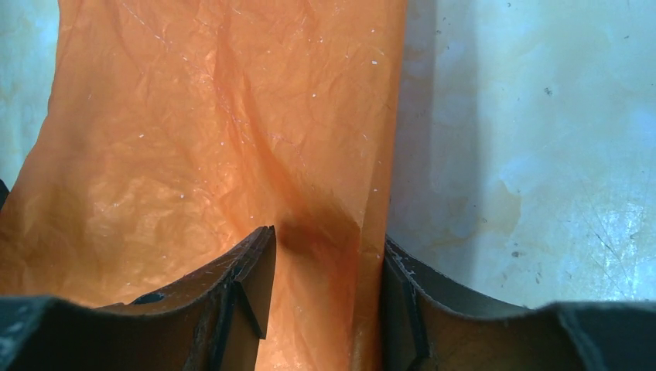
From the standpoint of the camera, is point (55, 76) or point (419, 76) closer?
point (419, 76)

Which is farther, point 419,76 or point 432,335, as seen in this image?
point 419,76

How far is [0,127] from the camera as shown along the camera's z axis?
314 millimetres

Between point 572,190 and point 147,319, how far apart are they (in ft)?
0.439

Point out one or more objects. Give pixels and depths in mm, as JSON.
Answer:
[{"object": "paper", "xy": [216, 116], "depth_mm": 186}]

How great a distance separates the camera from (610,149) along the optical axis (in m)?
0.112

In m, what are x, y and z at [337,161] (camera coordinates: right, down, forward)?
(0.004, -0.012, 0.152)

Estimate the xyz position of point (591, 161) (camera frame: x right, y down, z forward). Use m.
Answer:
(0.091, -0.009, 0.115)

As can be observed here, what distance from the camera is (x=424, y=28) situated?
13.7 cm

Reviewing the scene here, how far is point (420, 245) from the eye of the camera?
0.142 metres

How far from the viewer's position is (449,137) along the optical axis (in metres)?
0.135

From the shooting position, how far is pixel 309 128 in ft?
0.520

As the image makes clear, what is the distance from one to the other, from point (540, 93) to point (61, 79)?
0.301m

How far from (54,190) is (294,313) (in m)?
0.196

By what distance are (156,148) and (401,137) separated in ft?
0.490

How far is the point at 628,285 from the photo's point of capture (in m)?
0.111

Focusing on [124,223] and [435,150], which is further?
[124,223]

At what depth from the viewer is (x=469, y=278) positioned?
0.133 meters
